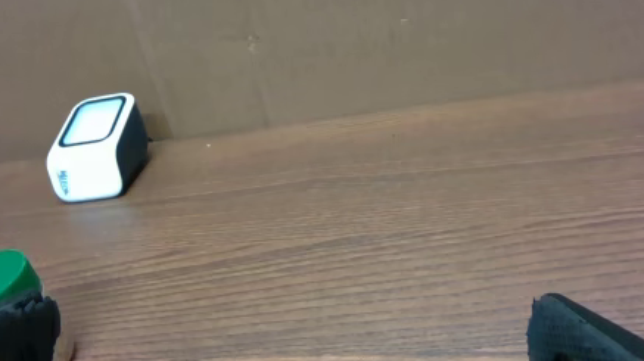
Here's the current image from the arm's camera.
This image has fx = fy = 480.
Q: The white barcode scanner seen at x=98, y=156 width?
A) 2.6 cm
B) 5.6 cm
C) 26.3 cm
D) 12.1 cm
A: D) 12.1 cm
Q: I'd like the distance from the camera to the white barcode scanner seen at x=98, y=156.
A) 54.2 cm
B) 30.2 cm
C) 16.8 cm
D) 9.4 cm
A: A) 54.2 cm
